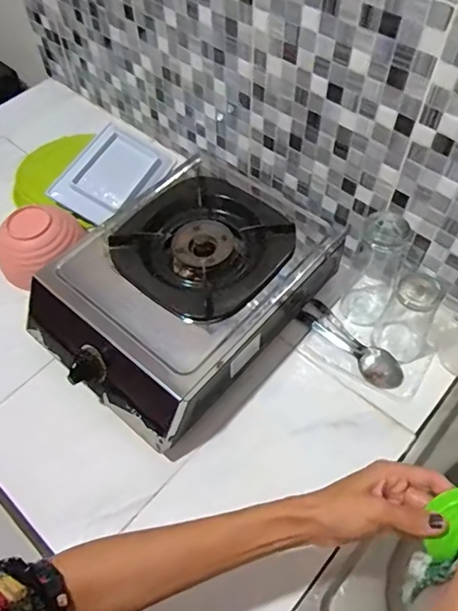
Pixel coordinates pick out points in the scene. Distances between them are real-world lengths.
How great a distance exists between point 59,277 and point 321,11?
0.455 metres

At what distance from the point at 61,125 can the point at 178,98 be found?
1.112ft

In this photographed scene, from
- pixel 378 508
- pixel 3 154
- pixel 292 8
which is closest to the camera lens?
pixel 378 508

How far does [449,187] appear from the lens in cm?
59.6

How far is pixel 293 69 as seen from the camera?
25.47 inches

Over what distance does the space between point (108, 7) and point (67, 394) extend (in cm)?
63.4

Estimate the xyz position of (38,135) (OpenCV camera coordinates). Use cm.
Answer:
(-40.2, -35.9, 104.4)

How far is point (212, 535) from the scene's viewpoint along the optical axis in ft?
1.351

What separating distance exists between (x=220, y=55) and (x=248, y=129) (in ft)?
0.377

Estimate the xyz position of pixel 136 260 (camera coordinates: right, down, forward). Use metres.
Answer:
(-0.123, -0.060, 0.662)

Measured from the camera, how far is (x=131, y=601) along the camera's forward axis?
1.311 ft

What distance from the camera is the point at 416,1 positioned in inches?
19.15

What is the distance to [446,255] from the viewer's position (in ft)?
2.177

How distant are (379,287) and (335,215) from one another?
0.436 ft

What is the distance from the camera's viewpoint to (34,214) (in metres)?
0.759

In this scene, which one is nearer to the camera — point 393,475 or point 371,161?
point 393,475

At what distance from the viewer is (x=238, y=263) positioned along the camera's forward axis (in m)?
0.668

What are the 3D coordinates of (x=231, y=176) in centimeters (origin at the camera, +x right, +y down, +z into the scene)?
(0.4, -23.3, 89.3)

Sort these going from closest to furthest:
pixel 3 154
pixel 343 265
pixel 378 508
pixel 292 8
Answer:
1. pixel 378 508
2. pixel 292 8
3. pixel 343 265
4. pixel 3 154

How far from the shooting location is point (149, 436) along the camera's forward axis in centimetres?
59.2

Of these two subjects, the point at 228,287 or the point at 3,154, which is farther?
the point at 3,154

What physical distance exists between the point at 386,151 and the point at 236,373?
13.45 inches

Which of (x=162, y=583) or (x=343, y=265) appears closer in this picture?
(x=162, y=583)
